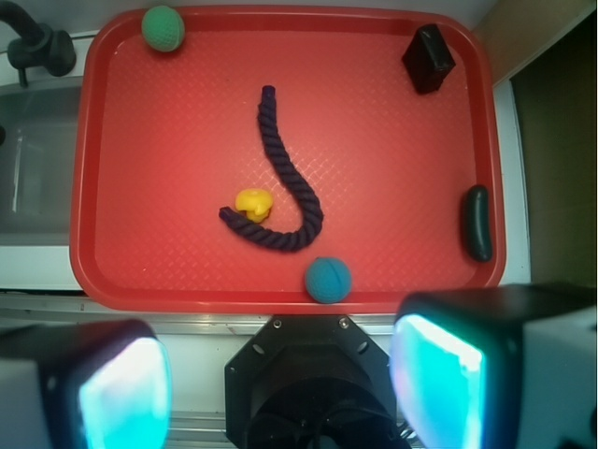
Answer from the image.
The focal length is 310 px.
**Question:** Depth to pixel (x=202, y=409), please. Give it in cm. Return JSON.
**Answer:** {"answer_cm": 29.4}

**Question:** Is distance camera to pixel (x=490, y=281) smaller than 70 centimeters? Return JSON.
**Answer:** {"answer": true}

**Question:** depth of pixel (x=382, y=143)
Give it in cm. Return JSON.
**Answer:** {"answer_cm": 31.0}

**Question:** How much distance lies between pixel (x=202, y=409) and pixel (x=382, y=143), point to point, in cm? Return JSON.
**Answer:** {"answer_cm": 31.9}

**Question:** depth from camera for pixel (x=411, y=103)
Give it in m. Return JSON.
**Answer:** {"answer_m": 0.313}

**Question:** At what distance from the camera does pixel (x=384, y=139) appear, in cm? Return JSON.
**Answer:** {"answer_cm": 31.0}

